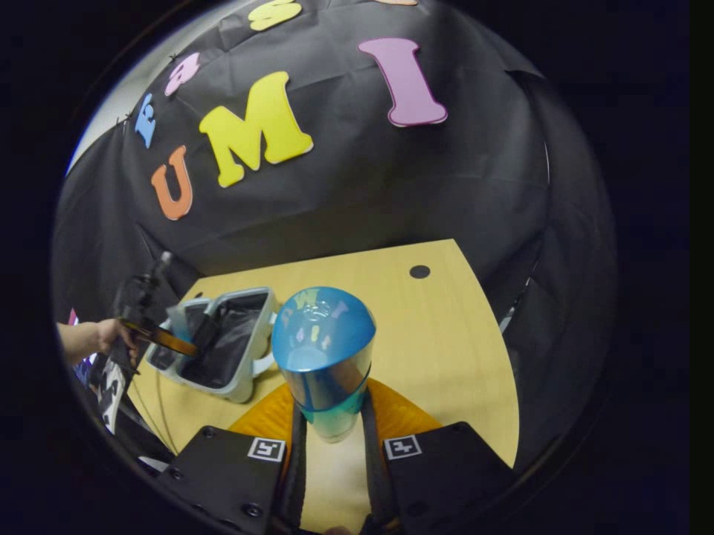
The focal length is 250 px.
From the viewpoint of this photo, point x=235, y=453 is 50 millimeters away.
Point x=344, y=150 has a depth from the camera of 588 millimeters.
The z-distance from the camera to point x=433, y=357 is 416 millimeters.
The camera is separated from point x=460, y=345 by 422 millimeters.
The z-distance from the camera to point x=253, y=145 is 587 millimeters.
Point x=209, y=182 is at a depth of 670 millimeters.
From the viewpoint of this photo, point x=366, y=172 is 625 millimeters away.
